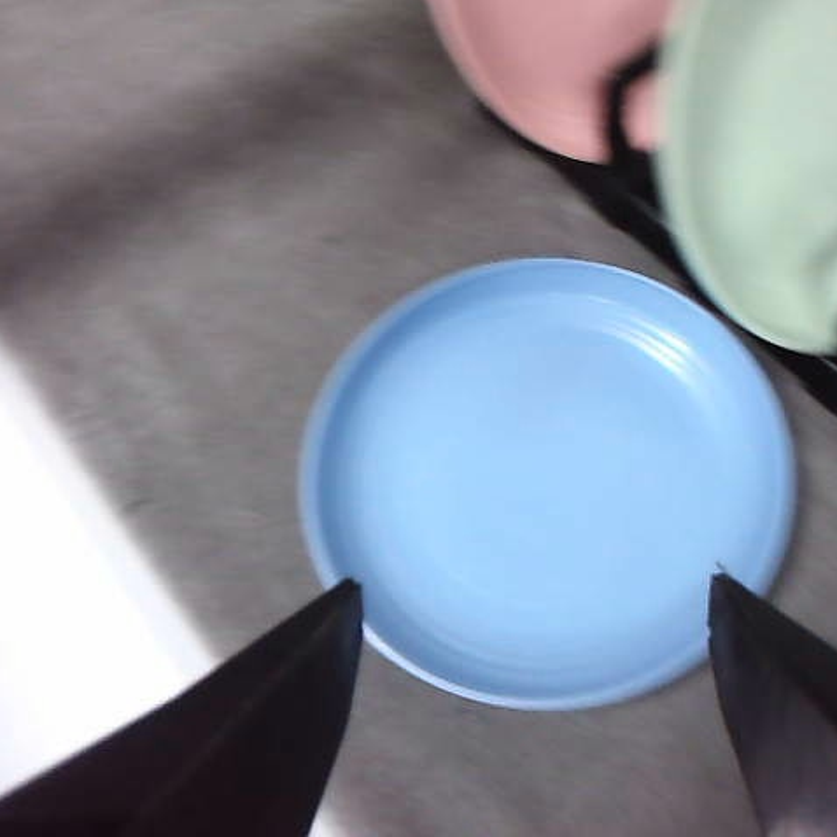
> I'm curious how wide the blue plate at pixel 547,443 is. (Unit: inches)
7.9
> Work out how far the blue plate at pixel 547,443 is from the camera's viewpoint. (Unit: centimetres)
35.1
